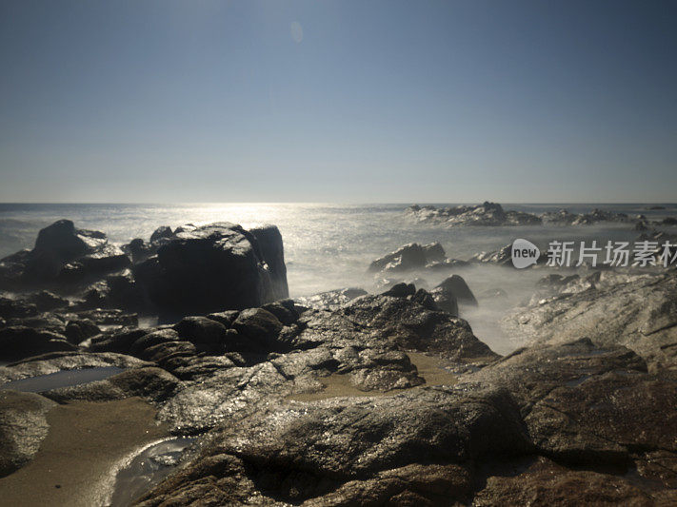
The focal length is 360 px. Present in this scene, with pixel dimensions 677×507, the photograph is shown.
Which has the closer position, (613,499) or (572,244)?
(613,499)

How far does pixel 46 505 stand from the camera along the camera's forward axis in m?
2.94

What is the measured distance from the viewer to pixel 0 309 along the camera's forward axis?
10.1 m

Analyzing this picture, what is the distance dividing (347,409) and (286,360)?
288 cm

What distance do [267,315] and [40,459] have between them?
4.28 meters

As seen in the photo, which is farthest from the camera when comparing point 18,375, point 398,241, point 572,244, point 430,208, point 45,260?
point 430,208

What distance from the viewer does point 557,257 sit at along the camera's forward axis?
1937cm

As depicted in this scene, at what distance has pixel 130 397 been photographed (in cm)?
477

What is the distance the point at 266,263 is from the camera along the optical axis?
12.7 m

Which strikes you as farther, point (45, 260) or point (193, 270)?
point (45, 260)

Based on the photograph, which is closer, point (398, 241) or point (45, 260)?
point (45, 260)

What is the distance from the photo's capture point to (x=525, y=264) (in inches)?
775

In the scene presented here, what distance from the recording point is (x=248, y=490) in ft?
8.61

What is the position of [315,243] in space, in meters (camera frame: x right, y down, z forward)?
(-2.32, -1.06, 36.43)

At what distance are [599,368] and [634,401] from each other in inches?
37.9

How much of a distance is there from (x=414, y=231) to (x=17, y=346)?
143ft

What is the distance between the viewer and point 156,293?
11.1 m

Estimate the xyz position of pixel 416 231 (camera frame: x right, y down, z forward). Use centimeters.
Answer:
(1036, -288, 4718)

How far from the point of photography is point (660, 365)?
16.3ft

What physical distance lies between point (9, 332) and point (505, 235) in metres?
40.8

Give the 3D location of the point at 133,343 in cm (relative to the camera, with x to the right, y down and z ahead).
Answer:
(-381, 169, 669)

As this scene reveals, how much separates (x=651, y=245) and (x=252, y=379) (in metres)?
21.9

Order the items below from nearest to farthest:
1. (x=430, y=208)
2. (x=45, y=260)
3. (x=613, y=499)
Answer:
(x=613, y=499), (x=45, y=260), (x=430, y=208)
